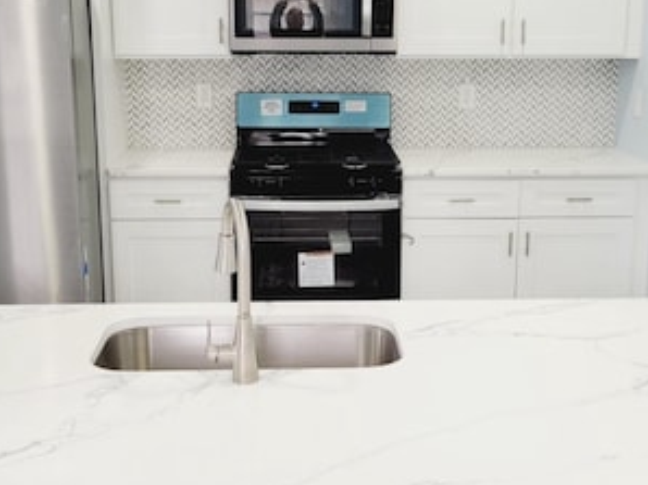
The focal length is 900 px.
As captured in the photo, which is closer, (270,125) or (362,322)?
(362,322)

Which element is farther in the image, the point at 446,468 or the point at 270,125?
the point at 270,125

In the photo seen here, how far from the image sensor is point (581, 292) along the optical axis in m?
3.81

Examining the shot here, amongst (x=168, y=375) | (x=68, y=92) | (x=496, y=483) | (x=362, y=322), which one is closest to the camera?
(x=496, y=483)

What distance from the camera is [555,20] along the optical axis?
3.80 m

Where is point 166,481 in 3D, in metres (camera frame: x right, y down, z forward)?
(-0.21, 0.32, 1.21)

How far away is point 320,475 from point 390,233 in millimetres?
2479

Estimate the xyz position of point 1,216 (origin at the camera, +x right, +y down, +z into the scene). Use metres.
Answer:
(-1.19, -0.10, 3.33)

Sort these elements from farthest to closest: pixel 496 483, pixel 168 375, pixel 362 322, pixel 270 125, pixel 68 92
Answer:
pixel 270 125, pixel 68 92, pixel 362 322, pixel 168 375, pixel 496 483

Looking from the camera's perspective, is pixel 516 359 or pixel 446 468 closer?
pixel 446 468

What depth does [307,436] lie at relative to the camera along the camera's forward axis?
4.36ft

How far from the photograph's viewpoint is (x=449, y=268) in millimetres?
3752

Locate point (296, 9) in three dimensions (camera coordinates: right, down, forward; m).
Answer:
(-0.11, -0.96, 3.67)

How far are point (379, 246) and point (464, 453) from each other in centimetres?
241

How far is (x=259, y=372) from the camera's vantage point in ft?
5.08

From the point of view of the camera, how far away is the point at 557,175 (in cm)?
367

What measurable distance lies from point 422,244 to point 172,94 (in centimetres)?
136

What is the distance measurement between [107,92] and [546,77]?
198cm

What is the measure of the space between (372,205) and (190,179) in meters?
0.76

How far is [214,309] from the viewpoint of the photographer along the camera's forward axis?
6.25 feet

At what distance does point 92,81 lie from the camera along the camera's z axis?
3.54m

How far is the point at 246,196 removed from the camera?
3609mm

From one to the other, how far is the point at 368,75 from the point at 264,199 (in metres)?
0.91
